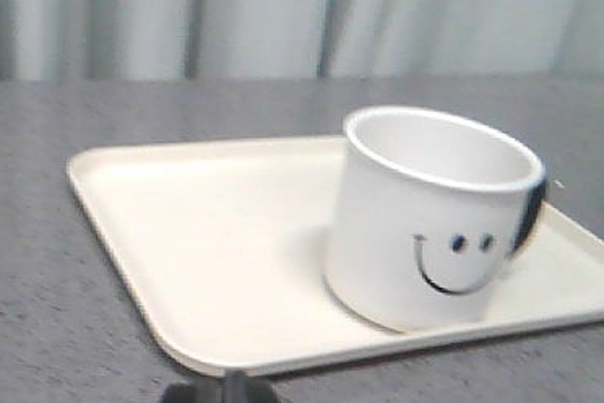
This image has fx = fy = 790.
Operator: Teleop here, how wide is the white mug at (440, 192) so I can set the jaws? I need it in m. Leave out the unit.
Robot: 0.10
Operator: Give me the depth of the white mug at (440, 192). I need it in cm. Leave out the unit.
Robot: 35
